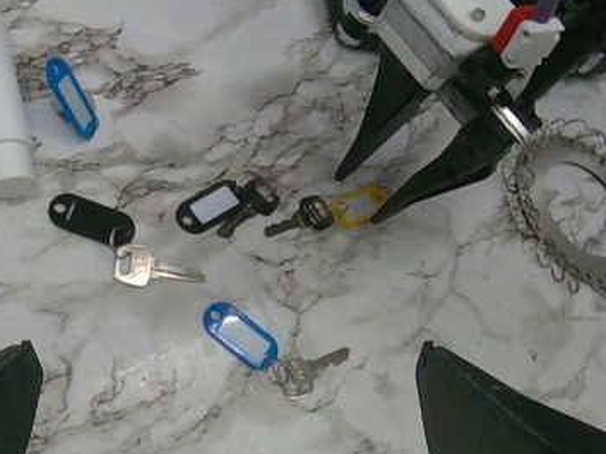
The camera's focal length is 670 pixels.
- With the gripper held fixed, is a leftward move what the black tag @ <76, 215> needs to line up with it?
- no
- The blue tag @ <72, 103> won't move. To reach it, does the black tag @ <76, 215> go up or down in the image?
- up
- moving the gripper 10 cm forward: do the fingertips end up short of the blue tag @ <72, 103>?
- yes
